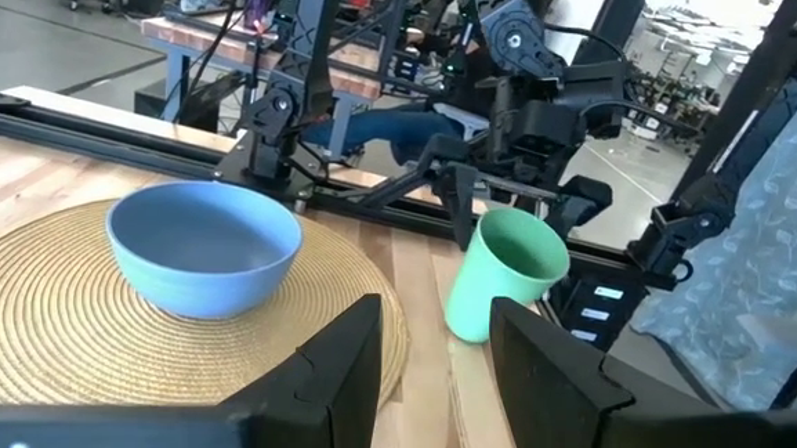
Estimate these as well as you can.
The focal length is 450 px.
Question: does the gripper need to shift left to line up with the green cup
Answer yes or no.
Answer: no

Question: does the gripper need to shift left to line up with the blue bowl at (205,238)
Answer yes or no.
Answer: yes

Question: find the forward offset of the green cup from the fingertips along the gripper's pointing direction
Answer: Close to 0.291 m.

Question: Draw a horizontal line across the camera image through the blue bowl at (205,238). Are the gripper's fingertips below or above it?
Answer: In the camera image, the gripper's fingertips are below the blue bowl at (205,238).

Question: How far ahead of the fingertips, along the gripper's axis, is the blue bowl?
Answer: 0.303 m or so.

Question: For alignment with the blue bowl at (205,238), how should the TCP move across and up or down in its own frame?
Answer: The gripper should go 0.200 m to the left and 0.087 m down.

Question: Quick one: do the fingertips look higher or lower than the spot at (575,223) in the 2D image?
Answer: The fingertips are lower in the 2D image.

